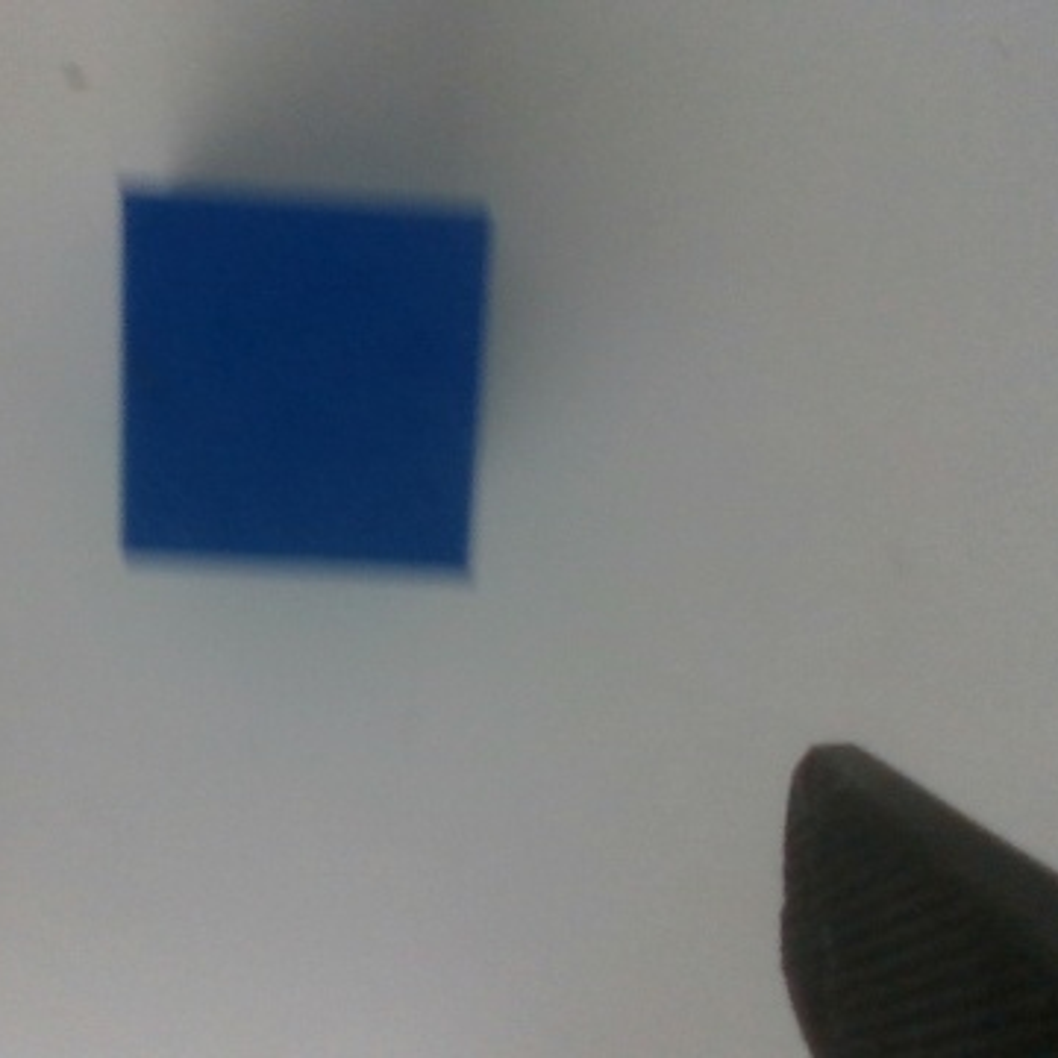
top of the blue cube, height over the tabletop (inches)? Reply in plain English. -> Its top is 2.2in up.
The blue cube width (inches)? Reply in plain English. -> Around 1.9in across.
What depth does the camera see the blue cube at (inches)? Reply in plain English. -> Somewhere near 7.1in.
